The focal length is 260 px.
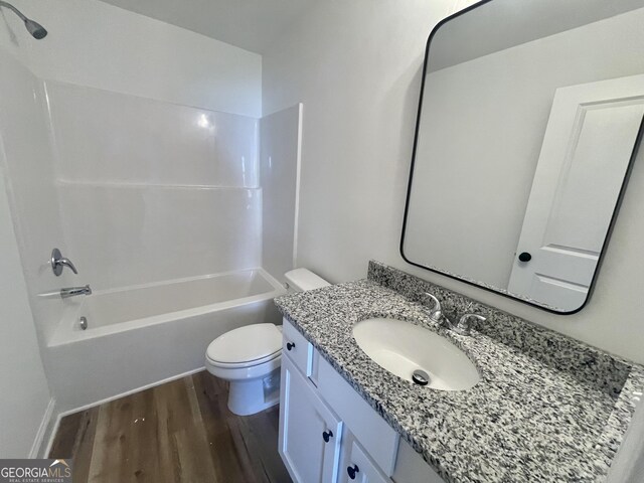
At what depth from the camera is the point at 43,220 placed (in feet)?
4.96

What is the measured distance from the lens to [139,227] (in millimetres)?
2119

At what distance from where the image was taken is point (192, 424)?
145 centimetres

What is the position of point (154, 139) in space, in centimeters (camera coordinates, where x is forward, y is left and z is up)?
(207, 134, 82)

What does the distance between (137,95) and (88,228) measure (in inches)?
42.2

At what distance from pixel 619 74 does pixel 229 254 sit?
8.53 feet

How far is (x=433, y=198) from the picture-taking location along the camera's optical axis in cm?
107

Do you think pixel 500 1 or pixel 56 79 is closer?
pixel 500 1

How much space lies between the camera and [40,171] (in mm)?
1545

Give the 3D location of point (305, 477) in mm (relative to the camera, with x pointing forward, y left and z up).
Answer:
(998, 64, -906)

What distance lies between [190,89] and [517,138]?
2.34 meters

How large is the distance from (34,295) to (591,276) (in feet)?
7.35

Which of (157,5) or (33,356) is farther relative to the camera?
(157,5)

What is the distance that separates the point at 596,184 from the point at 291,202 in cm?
167

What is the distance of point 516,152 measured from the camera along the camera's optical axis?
0.82 metres

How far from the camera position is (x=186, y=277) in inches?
95.0

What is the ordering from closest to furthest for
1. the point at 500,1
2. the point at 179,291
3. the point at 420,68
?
the point at 500,1, the point at 420,68, the point at 179,291

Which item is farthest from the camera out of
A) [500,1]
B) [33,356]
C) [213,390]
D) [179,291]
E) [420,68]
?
[179,291]

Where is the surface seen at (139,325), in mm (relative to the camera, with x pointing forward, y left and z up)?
(1576, 1107, -509)

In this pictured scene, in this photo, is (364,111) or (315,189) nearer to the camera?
(364,111)

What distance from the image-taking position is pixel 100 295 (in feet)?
6.68

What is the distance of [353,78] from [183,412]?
6.87 feet

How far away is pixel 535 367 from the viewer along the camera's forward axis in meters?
0.74
